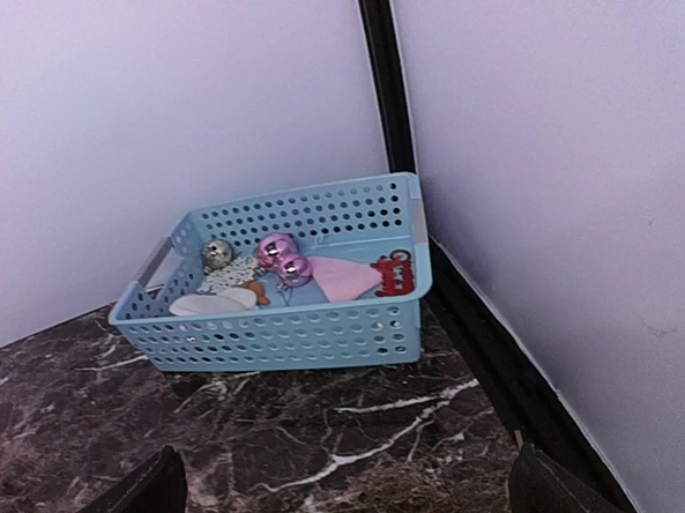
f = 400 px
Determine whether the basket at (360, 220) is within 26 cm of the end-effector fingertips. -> no
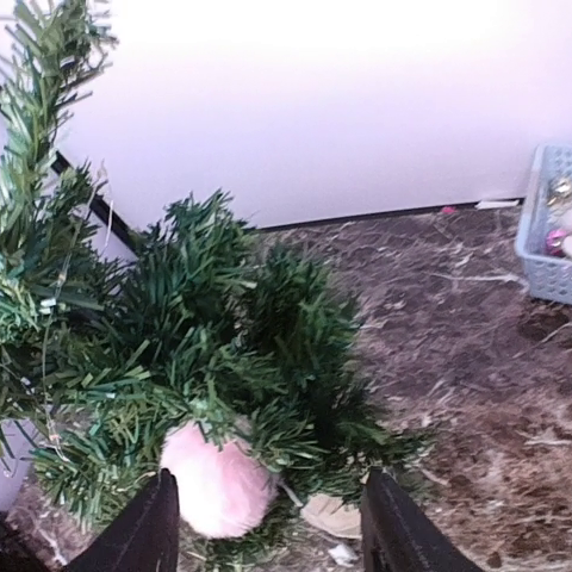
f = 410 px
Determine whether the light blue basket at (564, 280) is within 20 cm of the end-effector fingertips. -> no
